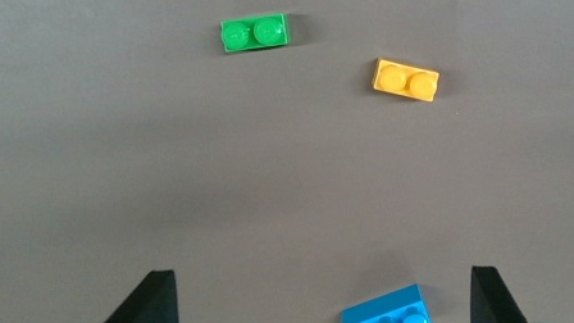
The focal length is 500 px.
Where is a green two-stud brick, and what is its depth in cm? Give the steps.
Position in the image: (255, 32)
Edge pixels: (221, 37), (288, 28)
Apparent size = sqrt((288 - 221)**2 + (37 - 28)**2) = 68 px
Physical size ~ 6.4 cm
Distance = focal length * physical size / apparent size = 500 * 6.4 / 68 = 47.1 cm
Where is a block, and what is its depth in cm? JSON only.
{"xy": [392, 315], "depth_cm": 53.3}
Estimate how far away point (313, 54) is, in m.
0.538
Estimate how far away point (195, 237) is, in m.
0.557
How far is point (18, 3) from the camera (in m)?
0.518
